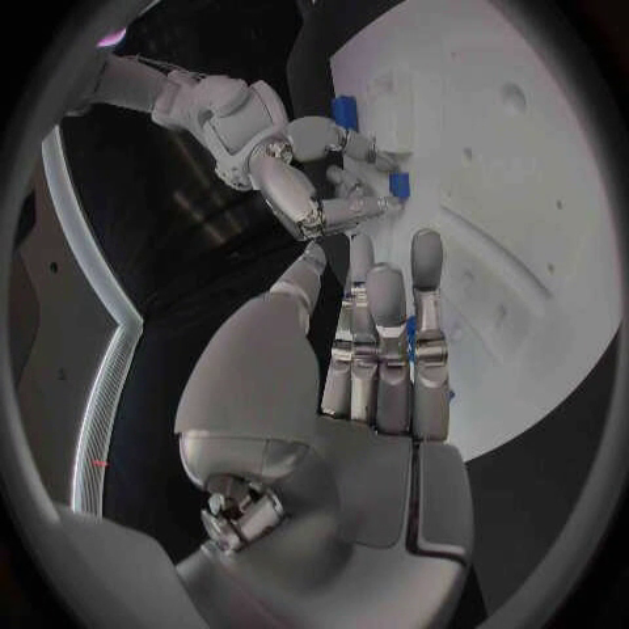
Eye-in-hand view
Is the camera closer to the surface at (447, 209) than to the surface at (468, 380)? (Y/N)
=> Y
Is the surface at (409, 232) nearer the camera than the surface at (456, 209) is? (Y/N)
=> N
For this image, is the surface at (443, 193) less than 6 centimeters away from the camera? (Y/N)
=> N
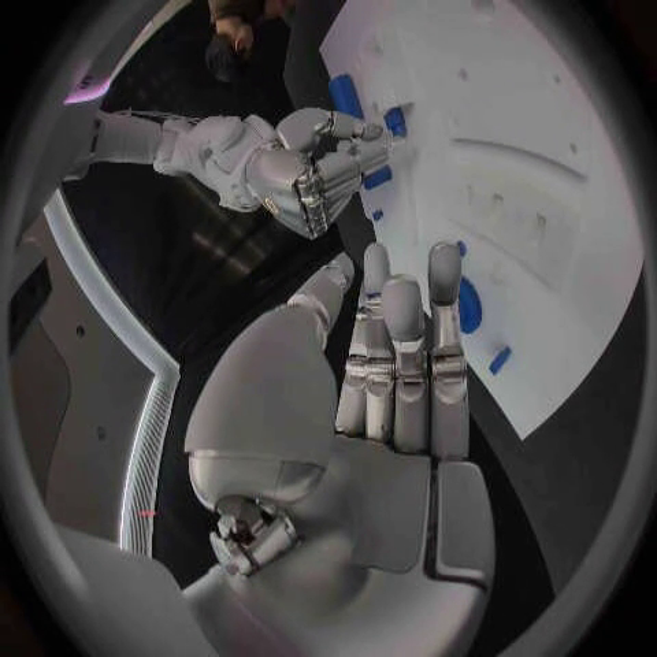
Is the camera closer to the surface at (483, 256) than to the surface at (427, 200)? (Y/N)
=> Y
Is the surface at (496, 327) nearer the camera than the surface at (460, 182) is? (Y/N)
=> N
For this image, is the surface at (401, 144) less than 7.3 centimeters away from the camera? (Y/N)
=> N
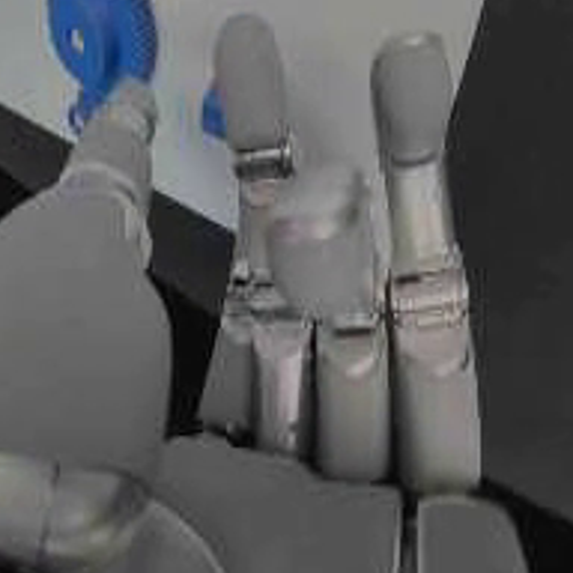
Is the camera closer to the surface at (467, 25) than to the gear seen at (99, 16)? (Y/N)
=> Y
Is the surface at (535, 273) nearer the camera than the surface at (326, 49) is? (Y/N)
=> N
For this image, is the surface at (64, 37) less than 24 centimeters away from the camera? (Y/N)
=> Y
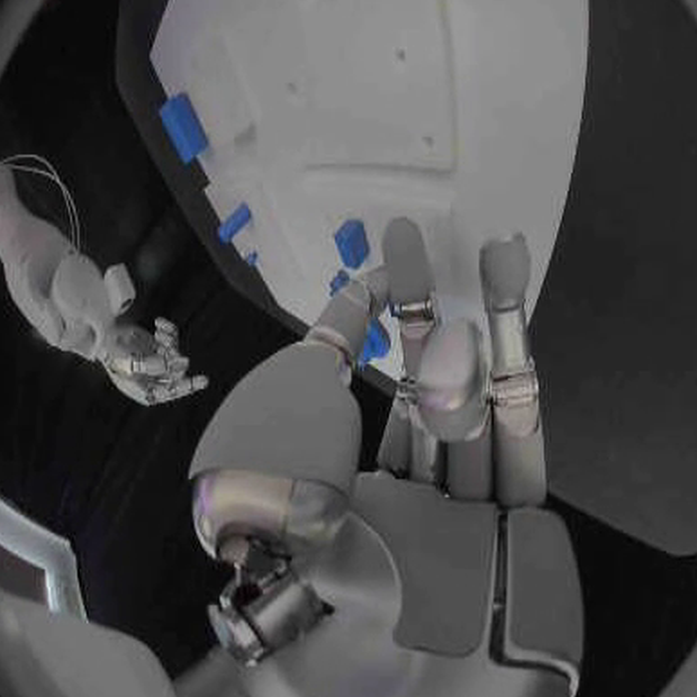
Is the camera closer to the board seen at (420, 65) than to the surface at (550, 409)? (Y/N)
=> Y
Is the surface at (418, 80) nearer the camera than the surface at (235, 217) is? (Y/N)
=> Y
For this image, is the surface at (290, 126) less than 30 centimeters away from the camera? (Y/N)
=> Y
